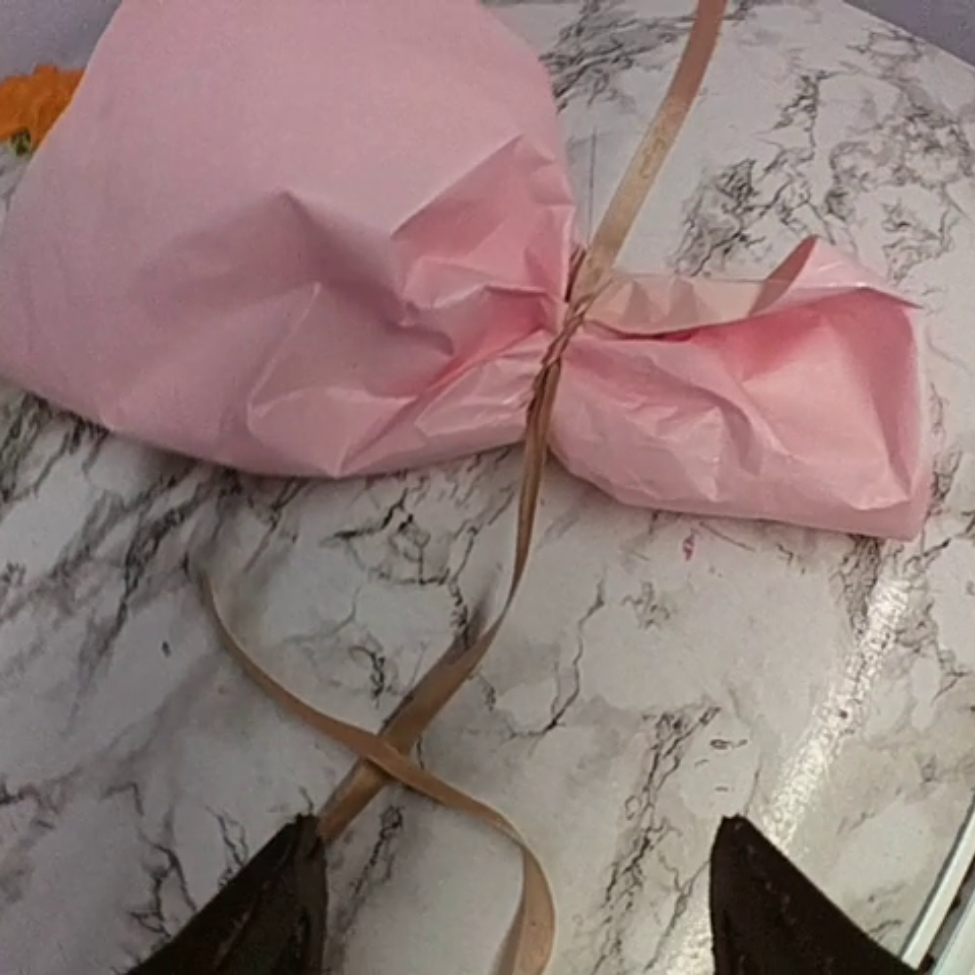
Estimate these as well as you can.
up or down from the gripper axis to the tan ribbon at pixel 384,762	down
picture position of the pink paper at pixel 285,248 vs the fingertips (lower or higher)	higher
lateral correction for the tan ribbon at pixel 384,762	left
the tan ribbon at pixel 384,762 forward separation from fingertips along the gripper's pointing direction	91 millimeters
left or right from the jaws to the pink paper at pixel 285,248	left
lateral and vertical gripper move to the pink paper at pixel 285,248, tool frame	69 millimeters left; 77 millimeters up
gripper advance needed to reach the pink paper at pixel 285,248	142 millimeters
